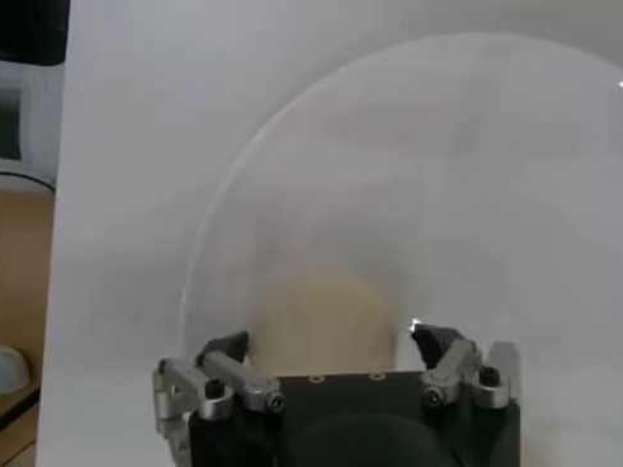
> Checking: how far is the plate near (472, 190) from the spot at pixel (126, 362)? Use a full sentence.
Between the plate near (472, 190) and the spot at pixel (126, 362), the distance is 8.3 inches.
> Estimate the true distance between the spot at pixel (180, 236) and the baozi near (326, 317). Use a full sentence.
The distance from the spot at pixel (180, 236) to the baozi near (326, 317) is 3.6 inches.
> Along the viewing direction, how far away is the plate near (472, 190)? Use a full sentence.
Measured from the camera, the plate near (472, 190) is 8.9 inches away.
